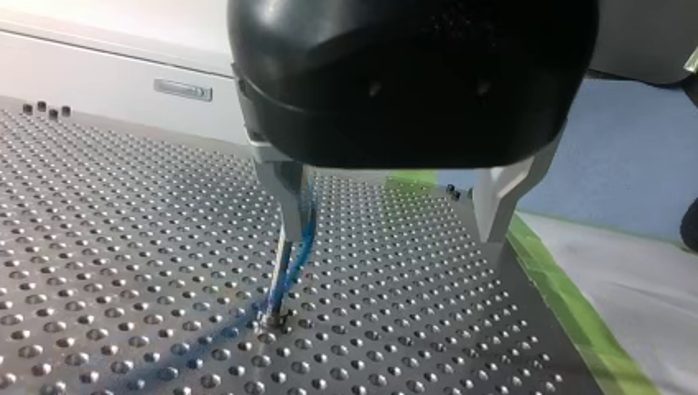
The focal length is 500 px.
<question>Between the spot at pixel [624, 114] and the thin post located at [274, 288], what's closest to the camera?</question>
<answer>thin post located at [274, 288]</answer>
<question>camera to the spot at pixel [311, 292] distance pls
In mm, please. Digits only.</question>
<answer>333</answer>
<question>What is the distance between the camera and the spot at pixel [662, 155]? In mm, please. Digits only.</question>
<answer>917</answer>
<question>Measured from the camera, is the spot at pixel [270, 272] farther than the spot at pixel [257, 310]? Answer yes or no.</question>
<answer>Yes.</answer>
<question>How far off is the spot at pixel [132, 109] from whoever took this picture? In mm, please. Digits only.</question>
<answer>1075</answer>
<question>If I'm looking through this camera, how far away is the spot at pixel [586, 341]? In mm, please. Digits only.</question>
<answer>348</answer>
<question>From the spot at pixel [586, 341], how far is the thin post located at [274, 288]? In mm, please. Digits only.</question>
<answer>222</answer>
